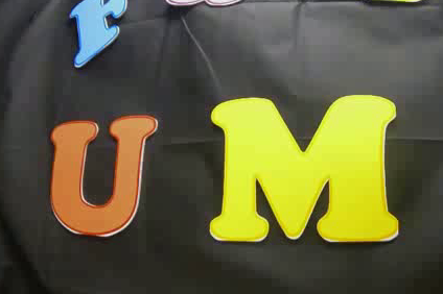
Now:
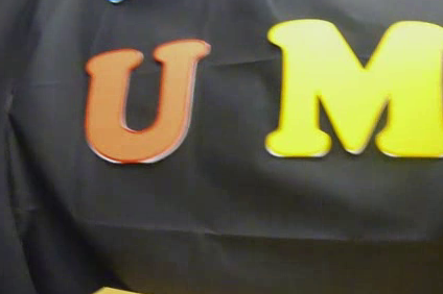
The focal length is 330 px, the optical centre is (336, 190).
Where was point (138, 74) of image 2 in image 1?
[95, 148]
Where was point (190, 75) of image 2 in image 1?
[140, 153]
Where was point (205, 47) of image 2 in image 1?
[154, 124]
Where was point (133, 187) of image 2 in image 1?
[93, 257]
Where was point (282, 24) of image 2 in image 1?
[224, 103]
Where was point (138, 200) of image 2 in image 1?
[97, 270]
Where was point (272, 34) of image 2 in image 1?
[214, 115]
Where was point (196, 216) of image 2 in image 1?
[150, 289]
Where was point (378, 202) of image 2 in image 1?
[322, 284]
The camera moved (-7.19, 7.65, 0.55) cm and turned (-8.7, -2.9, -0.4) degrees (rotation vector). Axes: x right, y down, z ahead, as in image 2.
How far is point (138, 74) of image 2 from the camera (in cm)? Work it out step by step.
Match in image 1: (95, 148)
Lens distortion: too large to triangulate
Estimated depth ≈ 53.1 cm
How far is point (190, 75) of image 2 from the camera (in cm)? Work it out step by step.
Match in image 1: (140, 153)
Lens distortion: too large to triangulate
Estimated depth ≈ 53.5 cm
